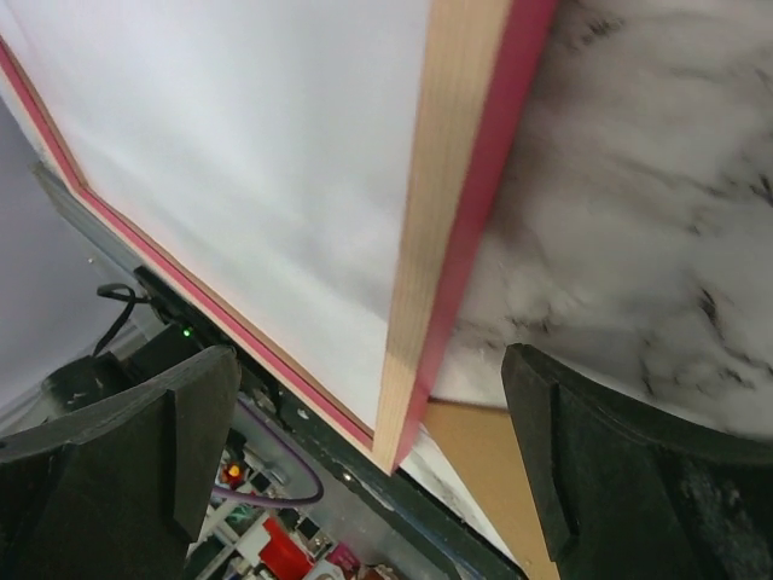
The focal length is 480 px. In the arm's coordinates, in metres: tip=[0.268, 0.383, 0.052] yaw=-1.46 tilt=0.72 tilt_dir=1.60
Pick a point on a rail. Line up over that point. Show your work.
Rail: pixel (453, 218)
Where the gripper would land: (402, 325)
Gap right in the image ≈ 0.015 m
Gap up in the image ≈ 0.053 m
Image right, in the arm's axes = (cos(yaw), sin(yaw)) = (cos(-1.46), sin(-1.46)) = (0.111, -0.994)
Image up, in the arm's axes = (-sin(yaw), cos(yaw)) = (0.994, 0.111)
Move = gap right * image right + gap up * image up = 0.015 * (0.111, -0.994) + 0.053 * (0.994, 0.111) = (0.054, -0.009) m
New position = tip + move = (0.268, 0.383) + (0.054, -0.009) = (0.322, 0.374) m
Distance to move = sqrt(0.054^2 + (-0.009)^2) = 0.055 m
Lined up to begin with (within 0.02 m)? 0.055 >= 0.02, so no
